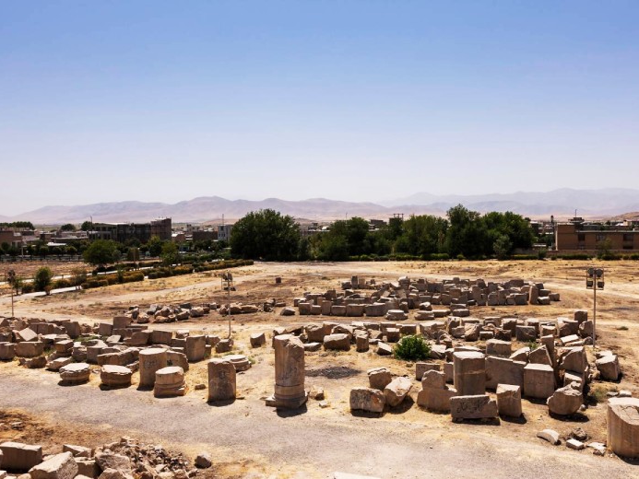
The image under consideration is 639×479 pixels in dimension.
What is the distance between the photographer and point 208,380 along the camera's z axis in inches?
605

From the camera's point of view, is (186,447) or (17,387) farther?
(17,387)

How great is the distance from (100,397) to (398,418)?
8.71 metres

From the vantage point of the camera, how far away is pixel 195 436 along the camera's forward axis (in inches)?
500

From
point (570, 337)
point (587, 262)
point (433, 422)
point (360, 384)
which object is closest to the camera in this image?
point (433, 422)

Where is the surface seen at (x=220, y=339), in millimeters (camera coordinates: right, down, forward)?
(-4141, 4207, 22687)

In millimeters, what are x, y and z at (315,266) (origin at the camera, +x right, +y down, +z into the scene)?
(-405, 3065, 60449)

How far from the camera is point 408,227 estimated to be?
7726 cm

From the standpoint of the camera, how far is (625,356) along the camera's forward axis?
19.1m

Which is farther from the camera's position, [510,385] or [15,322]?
[15,322]

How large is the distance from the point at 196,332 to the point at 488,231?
2001 inches

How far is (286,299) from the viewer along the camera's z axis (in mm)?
35692

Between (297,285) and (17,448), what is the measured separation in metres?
33.1

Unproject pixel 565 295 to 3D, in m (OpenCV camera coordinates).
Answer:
(16.16, 3.67, 35.11)

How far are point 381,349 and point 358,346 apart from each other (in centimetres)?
95

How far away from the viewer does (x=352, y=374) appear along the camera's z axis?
56.4 ft

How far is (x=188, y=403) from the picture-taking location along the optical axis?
15.0 metres

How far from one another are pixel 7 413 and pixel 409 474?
11.2m

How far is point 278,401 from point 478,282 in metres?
25.3

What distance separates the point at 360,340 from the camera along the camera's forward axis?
20073 mm

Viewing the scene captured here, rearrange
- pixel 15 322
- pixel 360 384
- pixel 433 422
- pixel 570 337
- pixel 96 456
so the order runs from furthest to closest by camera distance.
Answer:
pixel 15 322 > pixel 570 337 > pixel 360 384 > pixel 433 422 > pixel 96 456

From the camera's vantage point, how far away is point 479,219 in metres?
70.1

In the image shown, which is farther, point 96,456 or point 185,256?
point 185,256
